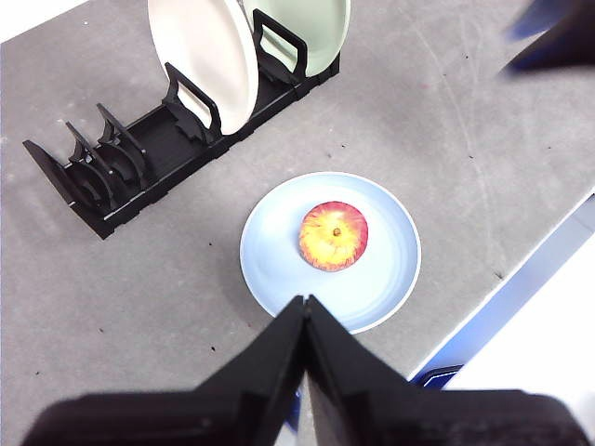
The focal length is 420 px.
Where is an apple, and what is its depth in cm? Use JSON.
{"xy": [333, 231], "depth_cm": 46.5}
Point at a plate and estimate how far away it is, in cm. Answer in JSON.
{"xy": [364, 293], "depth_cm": 46.4}
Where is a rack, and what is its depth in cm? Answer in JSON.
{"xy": [121, 185], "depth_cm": 52.6}
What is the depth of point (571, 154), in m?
0.54
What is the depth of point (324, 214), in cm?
47.8
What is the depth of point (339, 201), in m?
0.50
